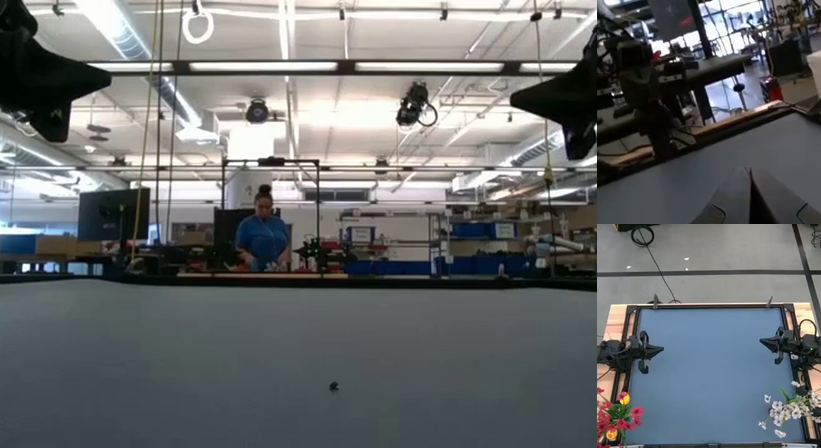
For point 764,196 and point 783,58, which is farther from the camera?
Point 783,58.

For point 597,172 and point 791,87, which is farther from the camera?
Point 791,87.

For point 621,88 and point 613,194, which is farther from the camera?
Point 613,194.

